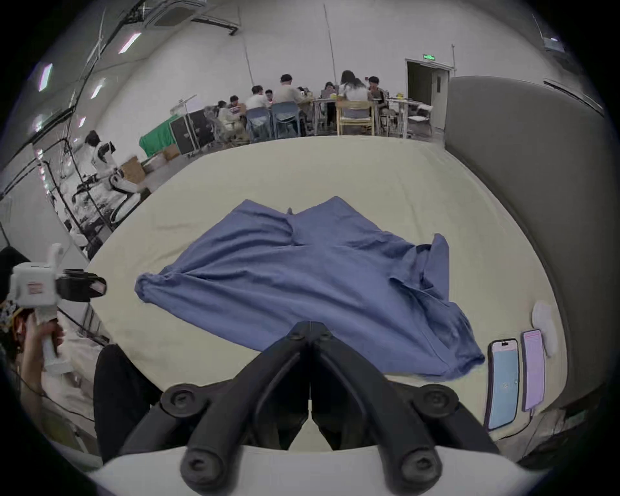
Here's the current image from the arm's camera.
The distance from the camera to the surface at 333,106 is 3263 mm.
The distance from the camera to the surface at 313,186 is 591 mm.
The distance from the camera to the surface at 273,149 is 1033 mm.
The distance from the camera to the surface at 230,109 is 3172 mm.
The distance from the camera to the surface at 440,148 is 852 mm.
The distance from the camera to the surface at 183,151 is 4082 mm.
